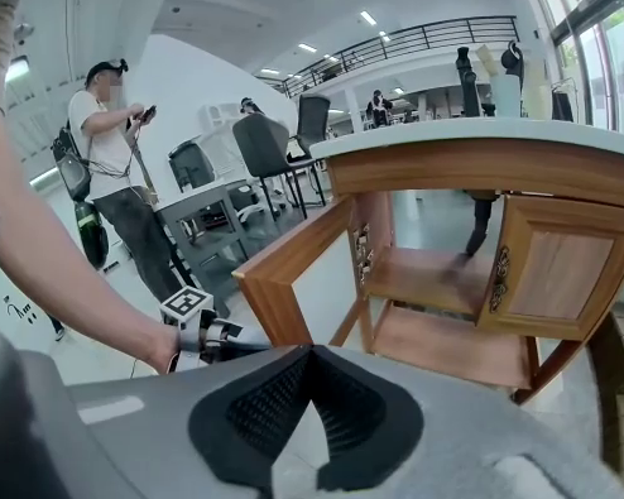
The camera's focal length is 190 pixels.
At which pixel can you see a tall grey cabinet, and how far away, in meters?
I don't see the tall grey cabinet anywhere in the frame.
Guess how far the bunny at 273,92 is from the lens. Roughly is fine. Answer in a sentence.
This image doesn't seem to have a bunny in it.
